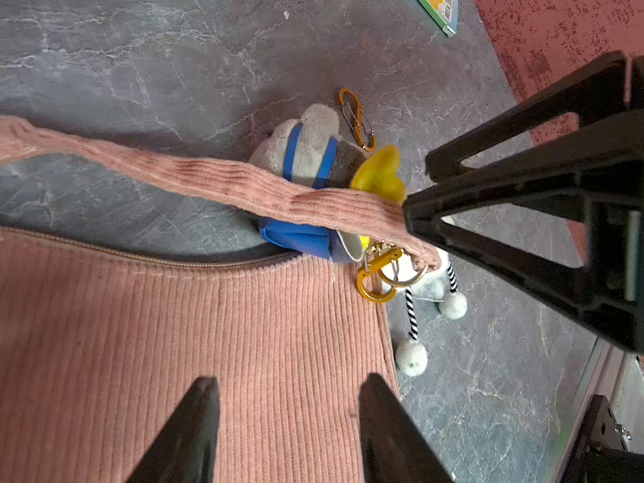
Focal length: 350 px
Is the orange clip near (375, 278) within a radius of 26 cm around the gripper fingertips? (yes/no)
Yes
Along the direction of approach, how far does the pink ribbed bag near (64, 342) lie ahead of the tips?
3.1 cm
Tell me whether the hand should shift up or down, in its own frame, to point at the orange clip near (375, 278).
Down
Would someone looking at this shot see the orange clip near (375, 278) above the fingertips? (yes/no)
Yes
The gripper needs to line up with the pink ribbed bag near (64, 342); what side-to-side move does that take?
Left 8.3 cm
